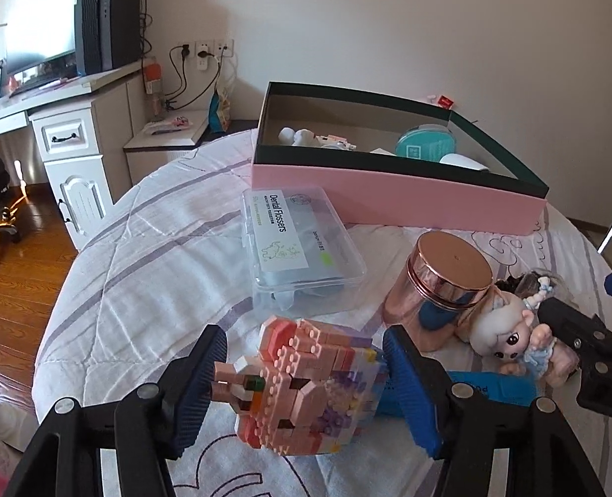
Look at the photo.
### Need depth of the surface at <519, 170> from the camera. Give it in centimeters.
approximately 27.1 cm

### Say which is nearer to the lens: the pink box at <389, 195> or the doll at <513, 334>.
the doll

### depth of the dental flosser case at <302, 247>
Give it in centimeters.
approximately 16.0 cm

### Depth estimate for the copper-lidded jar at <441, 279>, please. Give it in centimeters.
approximately 12.9 cm

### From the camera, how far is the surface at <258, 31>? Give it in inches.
approximately 41.6 in

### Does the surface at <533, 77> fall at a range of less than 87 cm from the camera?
no

